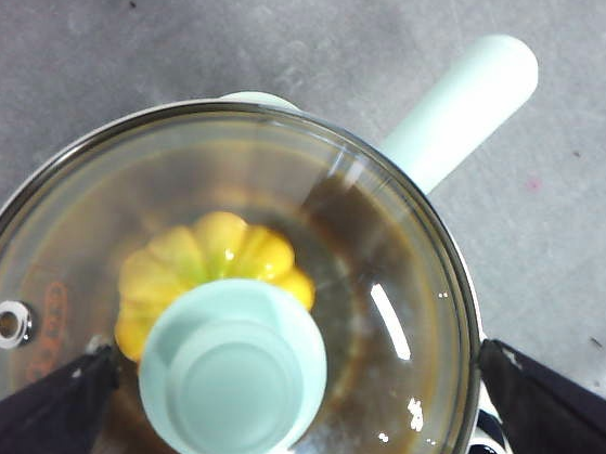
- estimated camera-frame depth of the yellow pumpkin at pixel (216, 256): 150 mm
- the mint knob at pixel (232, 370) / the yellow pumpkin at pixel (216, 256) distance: 51 mm
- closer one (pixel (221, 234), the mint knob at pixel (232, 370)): the mint knob at pixel (232, 370)
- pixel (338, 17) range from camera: 312 mm
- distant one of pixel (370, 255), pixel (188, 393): pixel (370, 255)
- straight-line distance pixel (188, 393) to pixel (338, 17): 271 mm
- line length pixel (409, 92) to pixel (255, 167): 194 mm
